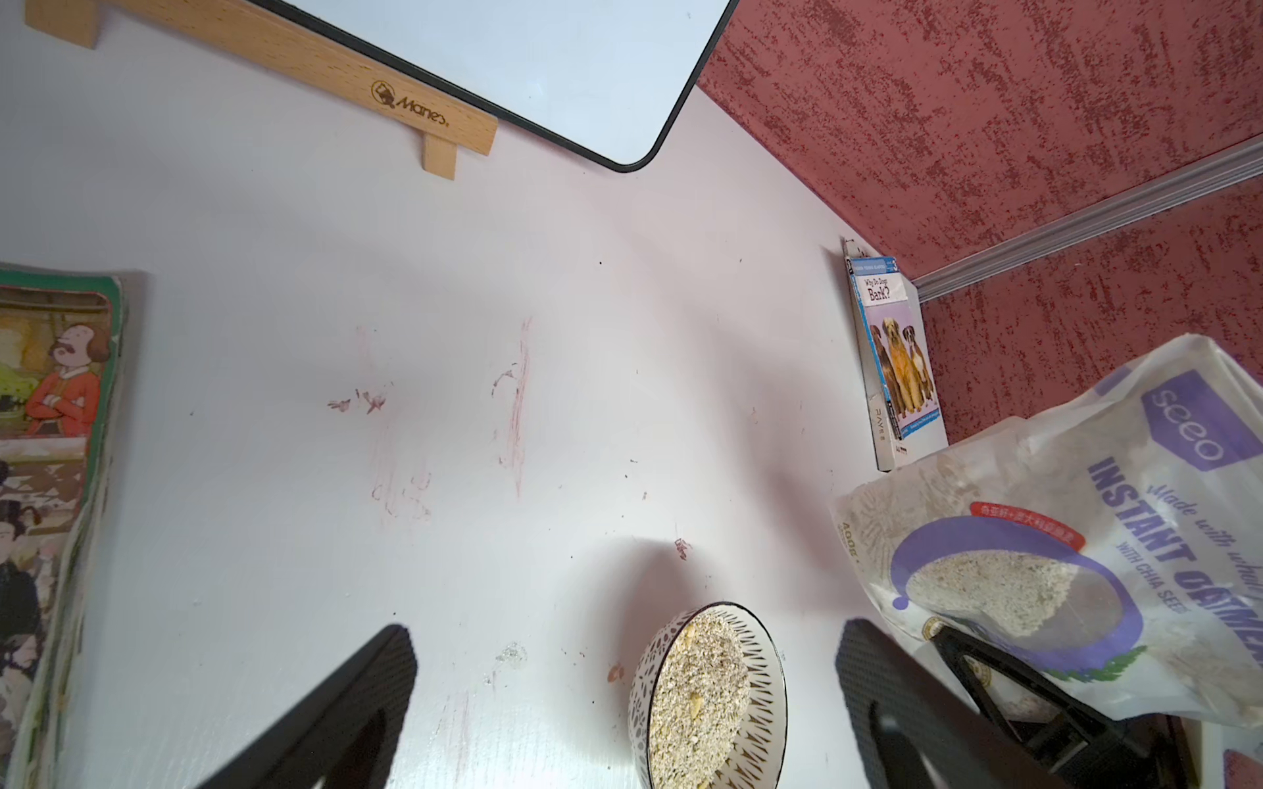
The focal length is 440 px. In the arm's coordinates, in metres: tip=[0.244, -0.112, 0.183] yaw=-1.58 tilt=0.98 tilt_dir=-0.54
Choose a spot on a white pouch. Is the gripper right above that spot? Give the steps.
White pouch: pixel (1072, 532)
Spot straight below the gripper: (421, 591)
Offset right in the image ≈ 0.228 m
Offset up in the image ≈ 0.025 m
Image right, in the arm's axes = (cos(yaw), sin(yaw)) = (cos(-1.58), sin(-1.58)) = (-0.009, -1.000)
Image up, in the arm's axes = (-sin(yaw), cos(yaw)) = (1.000, -0.009)
Move = offset right × image right + offset up × image up = 0.228 × (-0.009, -1.000) + 0.025 × (1.000, -0.009) = (0.023, -0.228) m
Target = tip + move = (0.244, -0.112) + (0.023, -0.228) = (0.267, -0.340) m
Distance to move = √(0.023² + (-0.228)²) = 0.229 m
Lined up (within 0.02 m)? 0.229 ≥ 0.02, so no
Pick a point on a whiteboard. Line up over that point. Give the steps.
Whiteboard: pixel (585, 70)
Spot straight below the gripper: (421, 591)
Offset right in the image ≈ 0.031 m
Offset up in the image ≈ 0.270 m
Image right, in the arm's axes = (cos(yaw), sin(yaw)) = (cos(-1.58), sin(-1.58)) = (-0.009, -1.000)
Image up, in the arm's axes = (-sin(yaw), cos(yaw)) = (1.000, -0.009)
Move = offset right × image right + offset up × image up = 0.031 × (-0.009, -1.000) + 0.270 × (1.000, -0.009) = (0.270, -0.033) m
Target = tip + move = (0.244, -0.112) + (0.270, -0.033) = (0.514, -0.145) m
Distance to move = √(0.270² + (-0.033)²) = 0.272 m
Lined up to begin with (within 0.02 m)? 0.272 ≥ 0.02, so no
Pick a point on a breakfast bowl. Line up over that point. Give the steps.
Breakfast bowl: pixel (712, 650)
Spot straight below the gripper: (421, 591)
Offset right in the image ≈ 0.153 m
Offset up in the image ≈ -0.034 m
Image right, in the arm's axes = (cos(yaw), sin(yaw)) = (cos(-1.58), sin(-1.58)) = (-0.009, -1.000)
Image up, in the arm's axes = (-sin(yaw), cos(yaw)) = (1.000, -0.009)
Move = offset right × image right + offset up × image up = 0.153 × (-0.009, -1.000) + (-0.034) × (1.000, -0.009) = (-0.035, -0.153) m
Target = tip + move = (0.244, -0.112) + (-0.035, -0.153) = (0.209, -0.265) m
Distance to move = √((-0.035)² + (-0.153)²) = 0.157 m
Lined up to begin with (within 0.02 m)? 0.157 ≥ 0.02, so no
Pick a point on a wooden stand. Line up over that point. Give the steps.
Wooden stand: pixel (234, 25)
Spot straight below the gripper: (421, 591)
Offset right in the image ≈ -0.118 m
Offset up in the image ≈ 0.216 m
Image right, in the arm's axes = (cos(yaw), sin(yaw)) = (cos(-1.58), sin(-1.58)) = (-0.009, -1.000)
Image up, in the arm's axes = (-sin(yaw), cos(yaw)) = (1.000, -0.009)
Move = offset right × image right + offset up × image up = -0.118 × (-0.009, -1.000) + 0.216 × (1.000, -0.009) = (0.217, 0.116) m
Target = tip + move = (0.244, -0.112) + (0.217, 0.116) = (0.461, 0.004) m
Distance to move = √(0.217² + 0.116²) = 0.246 m
Lined up to begin with (within 0.02 m)? 0.246 ≥ 0.02, so no
